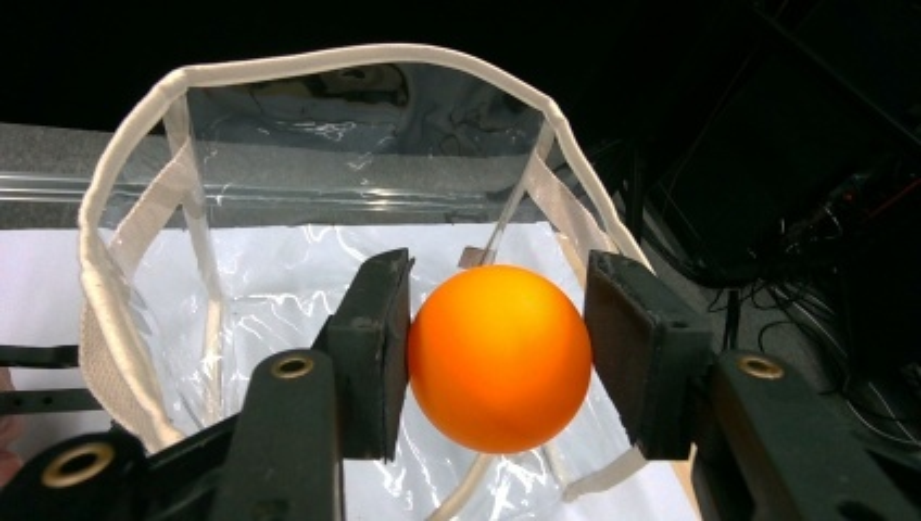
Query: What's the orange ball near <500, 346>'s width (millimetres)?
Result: 35 mm.
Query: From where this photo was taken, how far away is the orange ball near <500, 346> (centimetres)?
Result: 8.6 cm.
